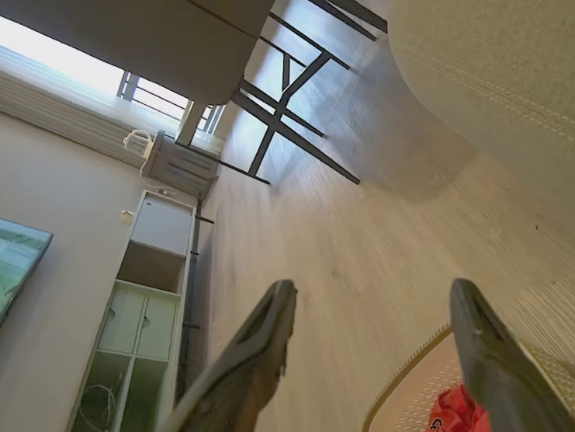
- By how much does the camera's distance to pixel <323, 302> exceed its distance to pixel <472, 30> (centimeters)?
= 81.2
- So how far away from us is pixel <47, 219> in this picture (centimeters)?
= 300.1
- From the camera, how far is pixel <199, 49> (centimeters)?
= 92.2
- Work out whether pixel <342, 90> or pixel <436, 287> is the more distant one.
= pixel <342, 90>
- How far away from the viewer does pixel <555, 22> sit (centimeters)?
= 19.5
